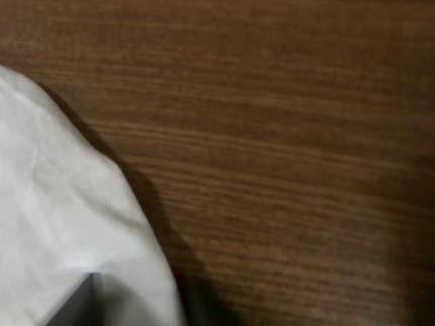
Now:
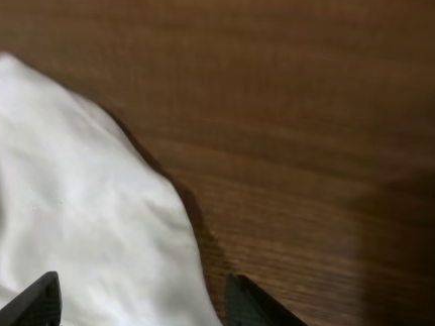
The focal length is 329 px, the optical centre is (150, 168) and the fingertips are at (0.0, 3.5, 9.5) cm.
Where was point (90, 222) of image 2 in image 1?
[9, 229]
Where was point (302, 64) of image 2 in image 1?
[289, 15]
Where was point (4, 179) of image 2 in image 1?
out of view
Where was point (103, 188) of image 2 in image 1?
[24, 176]
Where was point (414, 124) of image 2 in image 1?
out of view
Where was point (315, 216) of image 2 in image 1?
[326, 208]
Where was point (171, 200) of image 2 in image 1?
[117, 189]
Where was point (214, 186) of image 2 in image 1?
[184, 174]
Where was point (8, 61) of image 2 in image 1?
out of view
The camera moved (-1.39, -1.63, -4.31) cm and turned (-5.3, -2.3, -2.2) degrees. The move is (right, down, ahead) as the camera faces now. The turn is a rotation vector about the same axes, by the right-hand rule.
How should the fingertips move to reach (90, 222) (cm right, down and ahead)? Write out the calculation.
In image 1: (9, 229)
Lens distortion: small
Without the rotation = (9, 229) rotated by (5.3, 2.3, 2.2) degrees = (24, 192)
Shift in x = 24 - 90 = -66 px
Pixels from centre = 24 - 150 = -126 px
Depth = (focal length * move right - pixels from centre * move ahead) / shift = (329 * (-1.39) - (-126) * (-4.31)) / (-66) = (-457.31 - 543.06) / (-66) = -1000.37 / (-66) = 15.2 cm
Right of the camera = (x - centre x) * depth / focal length = (90 - 150) * 15.2 / 329 = -2.8 cm
Down from the camera = (y - centre y) * depth / focal length = (222 - 168) * 15.2 / 329 = 2.5 cm
From the fingertips = (right, down, depth) - fingertips = (-2.8, 2.5, 15.2) - (0.0, 3.5, 9.5) = (-2.8, -1.0, 5.7) cm
Would closing now pinch that exact spot? no
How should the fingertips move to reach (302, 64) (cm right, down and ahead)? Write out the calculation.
In image 1: (289, 15)
Lens distortion: small
Without the rotation = (289, 15) rotated by (5.3, 2.3, 2.2) degrees = (319, -21)
Shift in y = -21 - 64 = -85 px
Pixels from centre = -21 - 168 = -189 px
Depth = (focal length * move down - pixels from centre * move ahead) / shift = (329 * (-1.63) - (-189) * (-4.31)) / (-85) = (-536.27 - 814.59) / (-85) = -1350.86 / (-85) = 15.9 cm
Right of the camera = (x - centre x) * depth / focal length = (302 - 150) * 15.9 / 329 = 7.3 cm
Down from the camera = (y - centre y) * depth / focal length = (64 - 168) * 15.9 / 329 = -5.0 cm
From the fingertips = (right, down, depth) - fingertips = (7.3, -5.0, 15.9) - (0.0, 3.5, 9.5) = (7.3, -8.5, 6.4) cm
Would closing now pinch that exact spot? no
